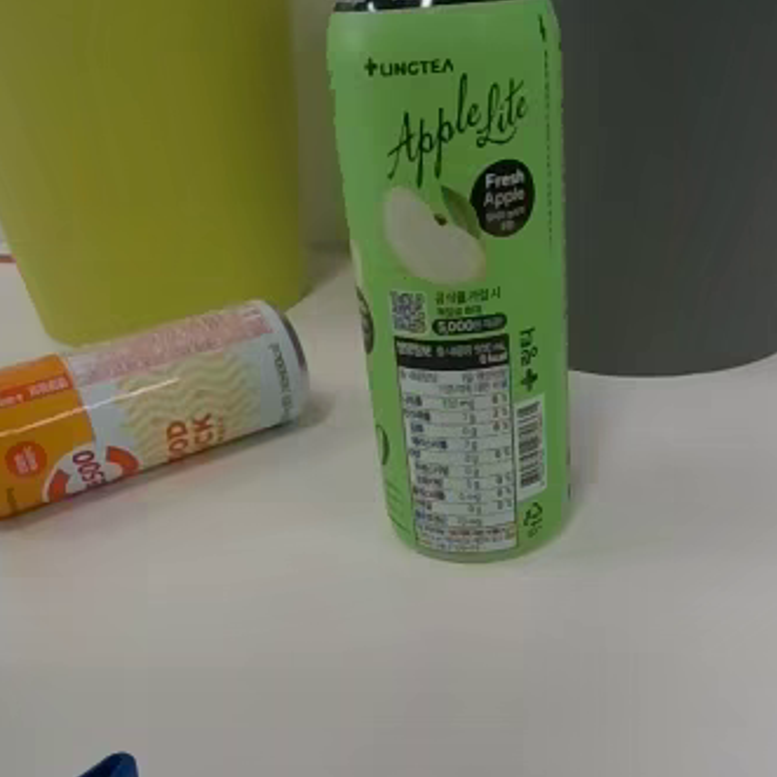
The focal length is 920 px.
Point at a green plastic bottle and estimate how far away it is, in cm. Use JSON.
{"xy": [444, 76], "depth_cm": 22.2}
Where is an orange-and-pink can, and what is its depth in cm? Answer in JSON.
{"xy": [41, 433], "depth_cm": 32.6}
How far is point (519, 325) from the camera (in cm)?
26.0
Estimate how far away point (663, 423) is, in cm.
37.6
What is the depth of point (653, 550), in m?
0.302
